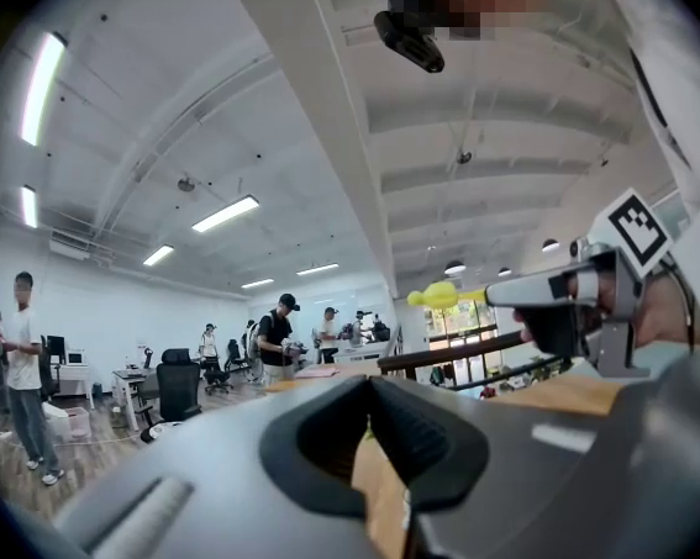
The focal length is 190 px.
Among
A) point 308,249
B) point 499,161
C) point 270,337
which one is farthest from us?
point 308,249

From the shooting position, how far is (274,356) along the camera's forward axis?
1924 mm

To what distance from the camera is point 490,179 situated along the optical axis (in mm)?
3002

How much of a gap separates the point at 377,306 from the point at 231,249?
4521 millimetres

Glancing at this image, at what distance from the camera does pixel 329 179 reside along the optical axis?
3.073 m

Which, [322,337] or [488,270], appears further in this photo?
[488,270]

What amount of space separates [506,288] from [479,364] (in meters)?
7.189

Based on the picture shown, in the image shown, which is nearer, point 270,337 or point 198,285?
point 270,337

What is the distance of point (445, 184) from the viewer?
3159 mm

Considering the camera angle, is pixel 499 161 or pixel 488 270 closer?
pixel 499 161

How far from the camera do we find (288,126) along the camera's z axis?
79.93 inches

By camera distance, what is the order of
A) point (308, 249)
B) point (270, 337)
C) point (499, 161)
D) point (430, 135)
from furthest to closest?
point (308, 249) → point (499, 161) → point (430, 135) → point (270, 337)

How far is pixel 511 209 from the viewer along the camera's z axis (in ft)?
12.221

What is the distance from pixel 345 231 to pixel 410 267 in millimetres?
3019

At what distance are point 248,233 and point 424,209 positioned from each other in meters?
4.179

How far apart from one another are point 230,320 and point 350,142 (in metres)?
6.296

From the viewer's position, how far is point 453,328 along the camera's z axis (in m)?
5.665

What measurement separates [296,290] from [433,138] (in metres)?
5.515

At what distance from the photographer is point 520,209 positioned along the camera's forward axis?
3.662 metres

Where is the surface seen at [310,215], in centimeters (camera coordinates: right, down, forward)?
(-87.2, -140.3, 396.2)

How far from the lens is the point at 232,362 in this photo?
448.9 centimetres

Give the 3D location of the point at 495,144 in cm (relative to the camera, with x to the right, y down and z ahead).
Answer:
(251.3, -242.4, 232.6)

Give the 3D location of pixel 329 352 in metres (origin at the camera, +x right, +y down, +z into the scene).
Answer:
(-0.396, 1.335, 3.292)
